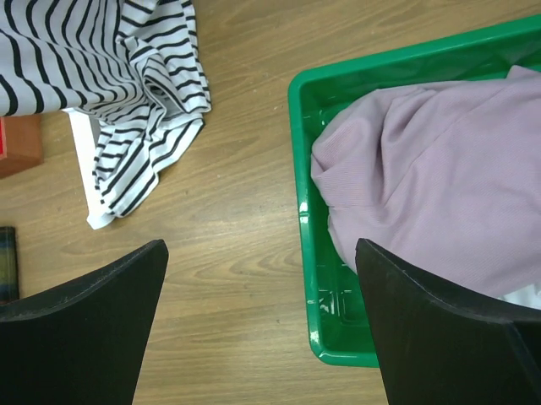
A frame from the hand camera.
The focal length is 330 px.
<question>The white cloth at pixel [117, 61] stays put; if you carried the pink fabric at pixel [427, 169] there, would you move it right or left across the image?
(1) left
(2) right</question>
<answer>1</answer>
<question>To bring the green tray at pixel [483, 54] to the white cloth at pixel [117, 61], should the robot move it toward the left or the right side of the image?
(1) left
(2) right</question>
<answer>1</answer>
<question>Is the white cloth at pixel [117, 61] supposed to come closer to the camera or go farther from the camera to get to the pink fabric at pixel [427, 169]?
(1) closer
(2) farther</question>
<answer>1</answer>
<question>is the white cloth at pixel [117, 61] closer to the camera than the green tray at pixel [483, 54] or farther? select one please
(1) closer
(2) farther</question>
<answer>2</answer>
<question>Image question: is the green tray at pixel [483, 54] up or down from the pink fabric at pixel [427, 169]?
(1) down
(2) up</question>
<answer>2</answer>
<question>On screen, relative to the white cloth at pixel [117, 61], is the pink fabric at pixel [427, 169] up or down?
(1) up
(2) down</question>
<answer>2</answer>
